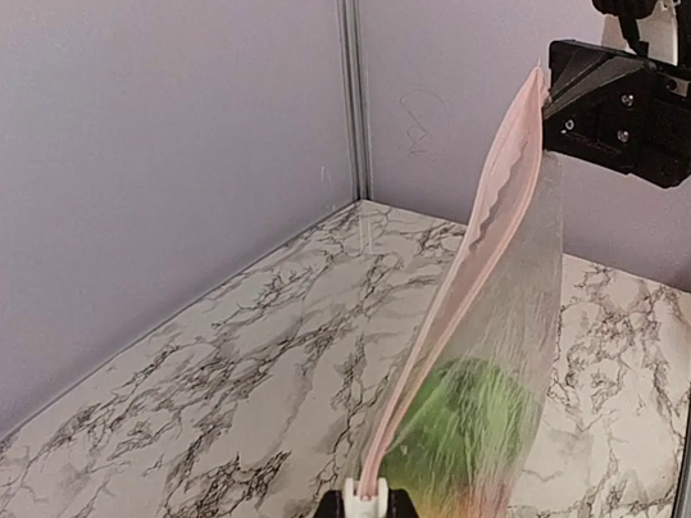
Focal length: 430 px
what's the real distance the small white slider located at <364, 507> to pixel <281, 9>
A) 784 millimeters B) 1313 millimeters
A) 784 millimeters
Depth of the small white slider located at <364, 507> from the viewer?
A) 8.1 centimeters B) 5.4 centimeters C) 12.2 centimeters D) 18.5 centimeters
A) 8.1 centimeters
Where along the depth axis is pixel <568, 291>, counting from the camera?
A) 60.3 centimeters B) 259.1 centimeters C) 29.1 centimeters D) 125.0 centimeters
A) 60.3 centimeters
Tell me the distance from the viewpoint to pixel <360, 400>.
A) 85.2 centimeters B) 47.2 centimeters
B) 47.2 centimeters
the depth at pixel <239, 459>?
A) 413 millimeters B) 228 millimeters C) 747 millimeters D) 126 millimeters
A) 413 millimeters
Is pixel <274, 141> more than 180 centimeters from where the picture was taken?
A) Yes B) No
B) No
